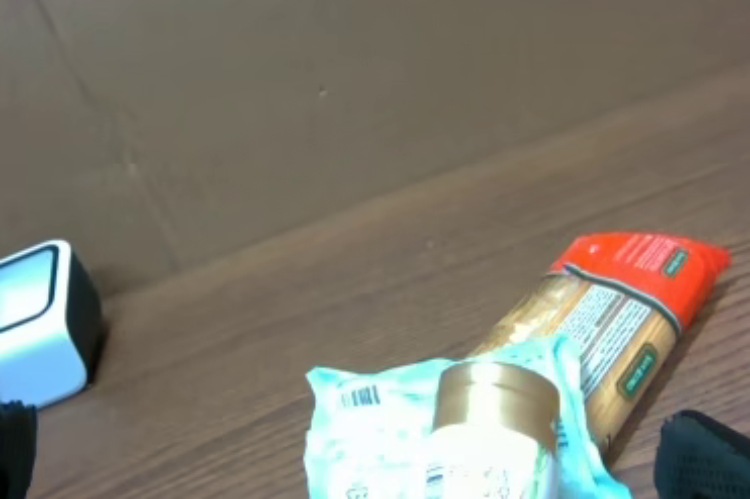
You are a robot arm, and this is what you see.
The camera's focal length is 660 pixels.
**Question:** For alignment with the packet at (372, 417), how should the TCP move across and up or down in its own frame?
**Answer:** Right: 1.1 cm / down: 13.6 cm.

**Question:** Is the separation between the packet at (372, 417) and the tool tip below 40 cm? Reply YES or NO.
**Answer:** YES.

